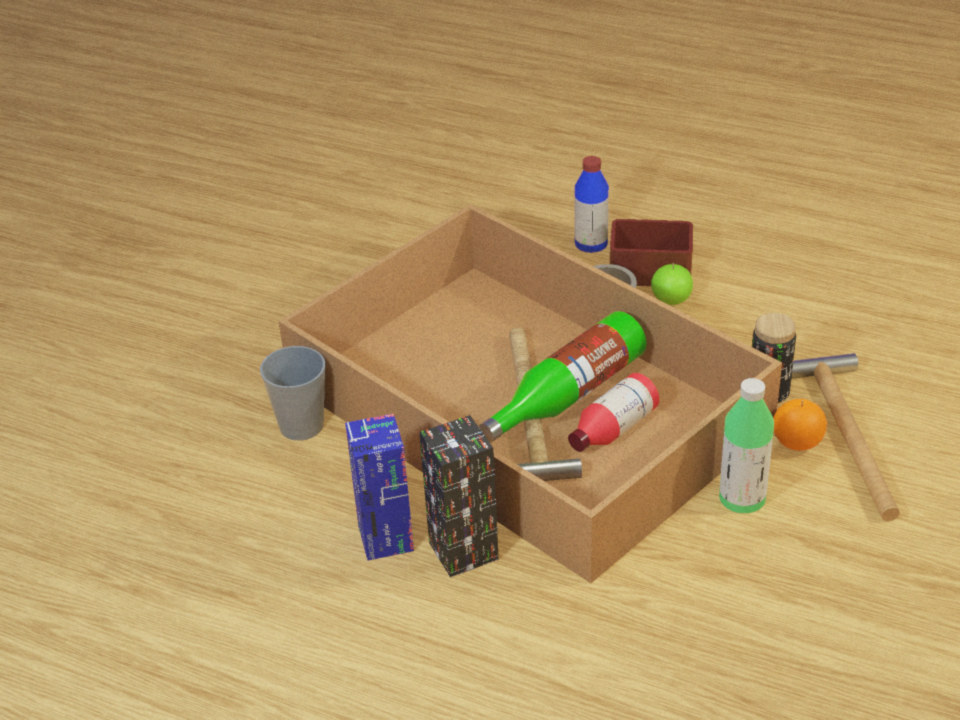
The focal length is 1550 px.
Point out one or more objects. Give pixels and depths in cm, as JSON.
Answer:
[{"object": "bottle", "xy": [746, 451], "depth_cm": 200.6}]

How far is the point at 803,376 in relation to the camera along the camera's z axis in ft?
7.476

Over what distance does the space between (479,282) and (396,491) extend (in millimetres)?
610

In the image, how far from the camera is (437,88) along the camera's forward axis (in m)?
2.991

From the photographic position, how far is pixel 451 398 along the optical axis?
7.479ft

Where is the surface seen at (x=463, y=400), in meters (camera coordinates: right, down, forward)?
(-0.024, 0.060, 2.275)

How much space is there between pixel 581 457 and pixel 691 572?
255 millimetres

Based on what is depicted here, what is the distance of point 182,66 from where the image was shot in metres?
3.100

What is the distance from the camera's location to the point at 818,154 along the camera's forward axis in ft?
9.040

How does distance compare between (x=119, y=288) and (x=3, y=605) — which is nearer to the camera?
(x=3, y=605)

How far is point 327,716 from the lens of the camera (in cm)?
184.7

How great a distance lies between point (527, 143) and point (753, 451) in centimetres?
100.2

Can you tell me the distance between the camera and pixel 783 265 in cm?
250.5

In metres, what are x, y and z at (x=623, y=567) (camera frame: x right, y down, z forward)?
(0.187, 0.270, 2.012)

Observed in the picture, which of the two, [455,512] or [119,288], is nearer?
[455,512]

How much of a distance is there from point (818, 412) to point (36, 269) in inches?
51.36

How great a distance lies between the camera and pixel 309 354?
87.11 inches

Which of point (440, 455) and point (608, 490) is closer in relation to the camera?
point (440, 455)
